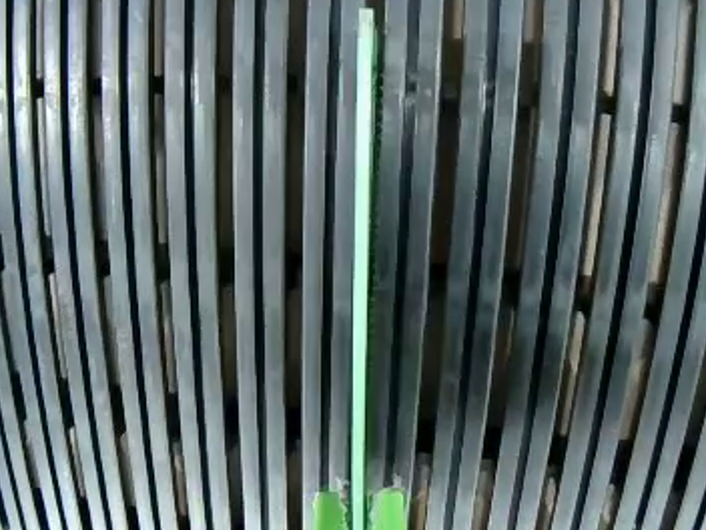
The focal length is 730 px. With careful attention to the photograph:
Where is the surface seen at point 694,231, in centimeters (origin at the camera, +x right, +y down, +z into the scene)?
(7.3, -0.8, 14.4)

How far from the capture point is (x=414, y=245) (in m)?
0.157

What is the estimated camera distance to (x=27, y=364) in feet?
0.594

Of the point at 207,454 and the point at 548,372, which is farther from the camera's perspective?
the point at 207,454

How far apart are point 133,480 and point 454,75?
13.4cm

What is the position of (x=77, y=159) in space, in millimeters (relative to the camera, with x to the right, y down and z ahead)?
(-65, -26, 163)

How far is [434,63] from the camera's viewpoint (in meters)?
0.145

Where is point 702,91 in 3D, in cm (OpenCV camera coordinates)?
(7.2, -3.7, 13.6)

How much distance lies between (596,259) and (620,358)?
0.023 m

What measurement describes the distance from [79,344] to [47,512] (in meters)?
0.061

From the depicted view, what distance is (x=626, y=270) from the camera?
151 millimetres

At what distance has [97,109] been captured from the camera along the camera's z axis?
162 millimetres

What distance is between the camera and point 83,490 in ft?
0.644

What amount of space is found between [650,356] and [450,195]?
2.30 inches

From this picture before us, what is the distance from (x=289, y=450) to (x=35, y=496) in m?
0.084

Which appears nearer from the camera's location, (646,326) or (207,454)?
(646,326)

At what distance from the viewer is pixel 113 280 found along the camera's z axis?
17.0 centimetres

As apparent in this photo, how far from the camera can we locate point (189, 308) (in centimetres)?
16.8

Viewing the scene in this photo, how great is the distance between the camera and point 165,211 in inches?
6.60

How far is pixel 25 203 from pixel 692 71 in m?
0.156
